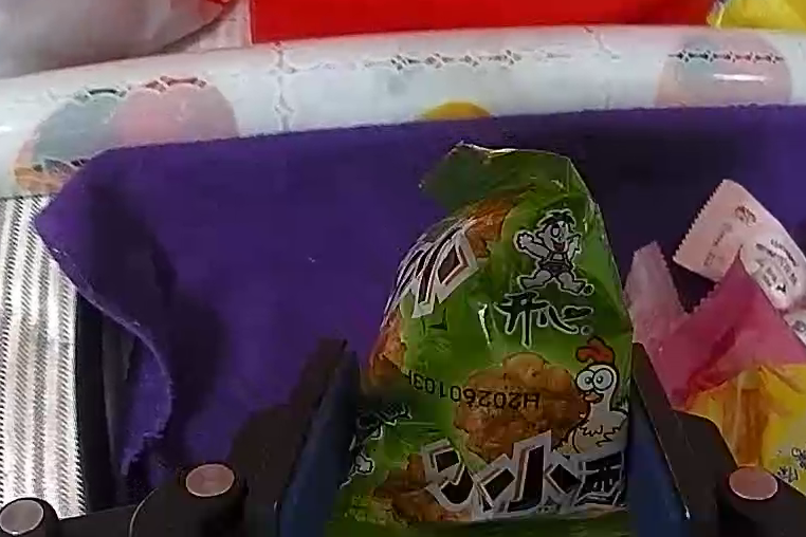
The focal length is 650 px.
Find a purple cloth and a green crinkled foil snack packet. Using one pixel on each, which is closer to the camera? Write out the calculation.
Purple cloth: at (231, 253), depth: about 20.9 cm
Green crinkled foil snack packet: at (489, 458), depth: about 9.8 cm
Compare the depths: 9.8 < 20.9
Answer: green crinkled foil snack packet
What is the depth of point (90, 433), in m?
0.14
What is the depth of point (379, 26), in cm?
26.8
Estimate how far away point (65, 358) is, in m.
0.18
